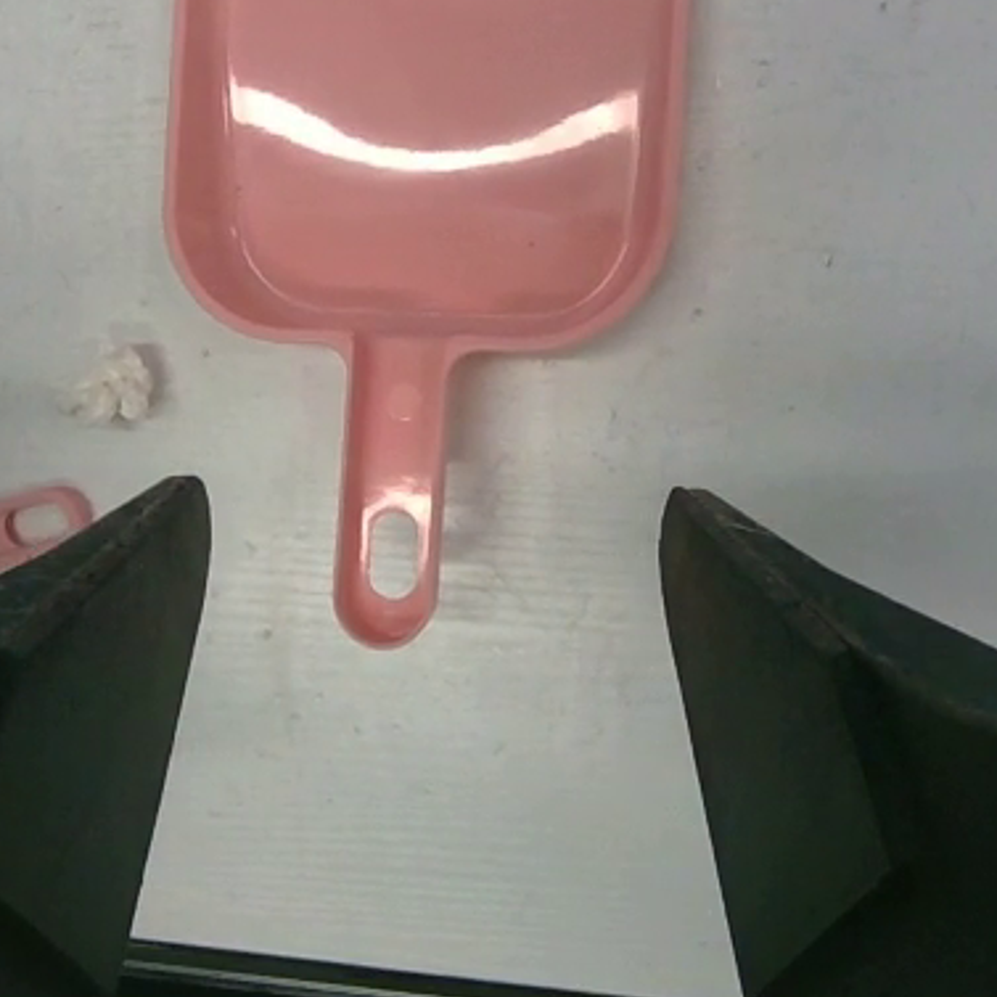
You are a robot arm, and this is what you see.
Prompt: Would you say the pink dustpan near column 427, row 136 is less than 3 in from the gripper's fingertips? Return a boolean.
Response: False

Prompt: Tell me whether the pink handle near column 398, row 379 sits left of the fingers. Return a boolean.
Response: True

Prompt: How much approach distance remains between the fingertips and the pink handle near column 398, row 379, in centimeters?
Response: Approx. 9.7 cm.

